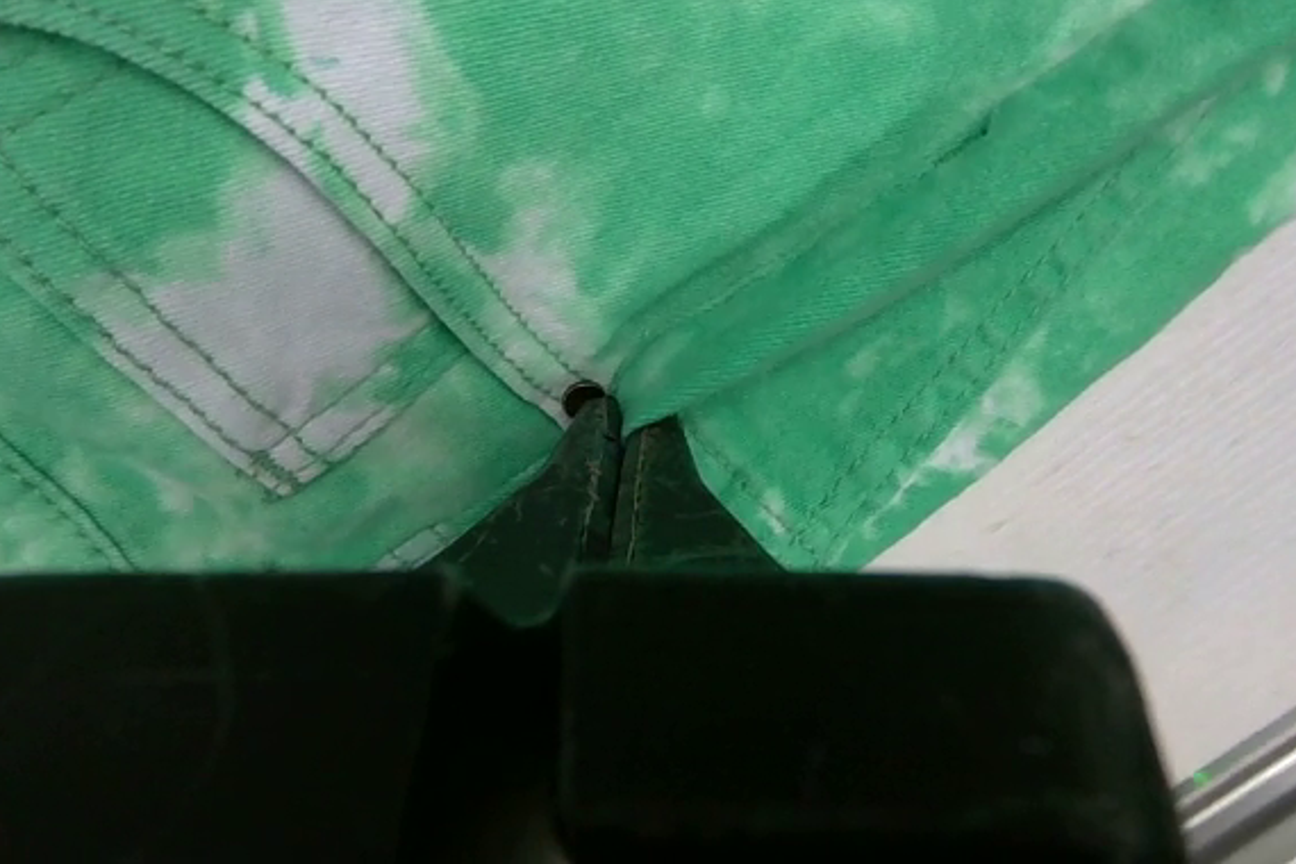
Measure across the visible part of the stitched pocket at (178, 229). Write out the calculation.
Actual span: about 4.0 cm
Opposite edges: (85, 338), (254, 142)
Span in pixels = sqrt((254 - 85)^2 + (338 - 142)^2) = 259 px
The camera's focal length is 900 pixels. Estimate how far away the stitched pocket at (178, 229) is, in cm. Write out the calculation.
Distance = focal length * actual span / span in pixels = 900 * 4.0 / 259 = 13.9 cm
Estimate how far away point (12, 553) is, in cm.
14.0
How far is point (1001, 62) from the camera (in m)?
0.15
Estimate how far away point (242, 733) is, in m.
0.03
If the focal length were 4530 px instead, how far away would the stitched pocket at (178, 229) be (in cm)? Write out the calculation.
Distance = focal length * actual span / span in pixels = 4530 * 4.0 / 259 = 70.0 cm
